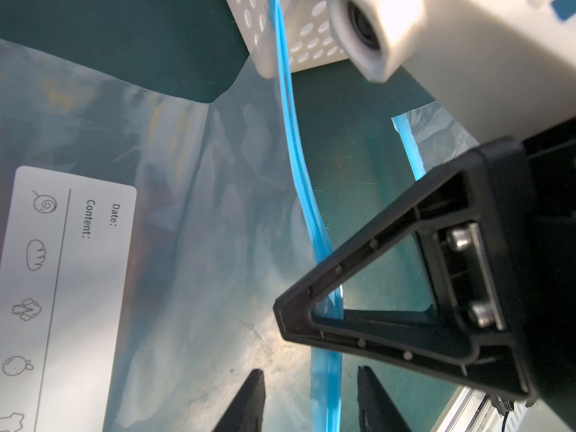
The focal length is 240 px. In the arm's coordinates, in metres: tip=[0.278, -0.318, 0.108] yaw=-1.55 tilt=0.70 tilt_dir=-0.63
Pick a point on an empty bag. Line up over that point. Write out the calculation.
Empty bag: at (194, 224)
Going straight down, the gripper lands at: (253, 313)
Offset right in the image ≈ -0.042 m
Offset up in the image ≈ 0.060 m
Image right, in the arm's axes = (cos(yaw), sin(yaw)) = (cos(-1.55), sin(-1.55)) = (0.021, -1.000)
Image up, in the arm's axes = (-sin(yaw), cos(yaw)) = (1.000, 0.021)
Move = offset right · image right + offset up · image up = -0.042 · (0.021, -1.000) + 0.060 · (1.000, 0.021) = (0.059, 0.043) m
Goal = tip + move = (0.278, -0.318) + (0.059, 0.043) = (0.337, -0.275) m
Distance to move = √(0.059² + 0.043²) = 0.073 m
Lined up before moving (within 0.02 m)? 0.073 ≥ 0.02, so no
